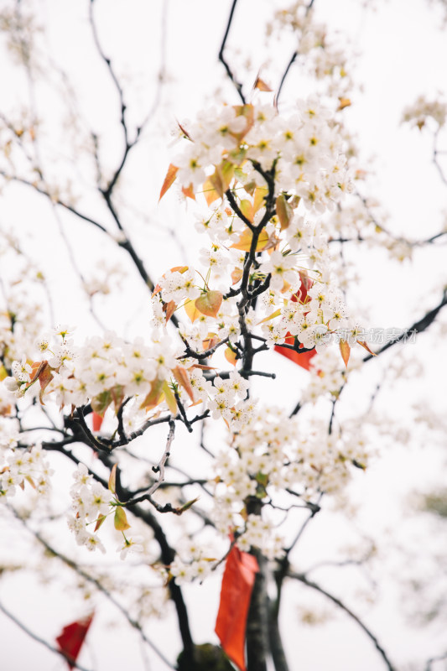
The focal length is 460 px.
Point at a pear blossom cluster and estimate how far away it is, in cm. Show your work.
Pixel: (269, 150)
Edges: (187, 143), (346, 160)
Apparent span = √((346 - 187)² + (160 - 143)²) = 160 px
True span ≈ 16.0 cm
Depth = focal length · true span / apparent span = 460 · 16.0 / 160 = 46.0 cm
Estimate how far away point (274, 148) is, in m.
0.46
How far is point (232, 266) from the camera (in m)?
0.62
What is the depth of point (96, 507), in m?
0.55
